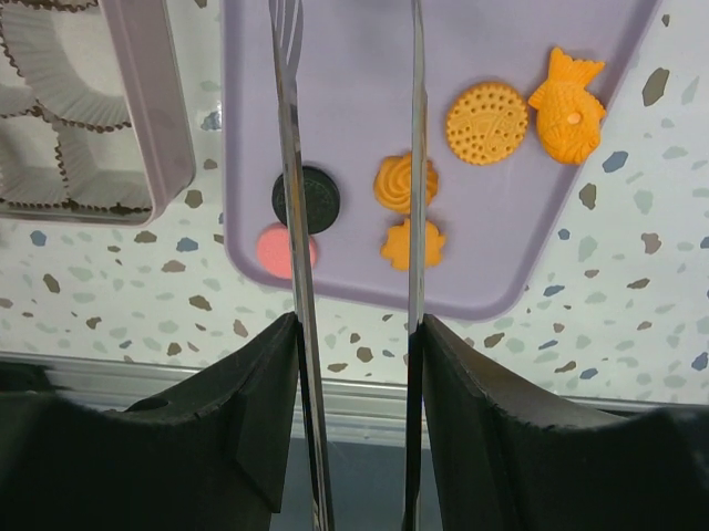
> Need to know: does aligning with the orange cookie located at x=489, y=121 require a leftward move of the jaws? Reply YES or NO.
NO
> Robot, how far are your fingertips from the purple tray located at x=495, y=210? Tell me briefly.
About 18.2 cm from the purple tray located at x=495, y=210.
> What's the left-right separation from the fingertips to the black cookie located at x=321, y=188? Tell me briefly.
2.6 cm left, roughly.
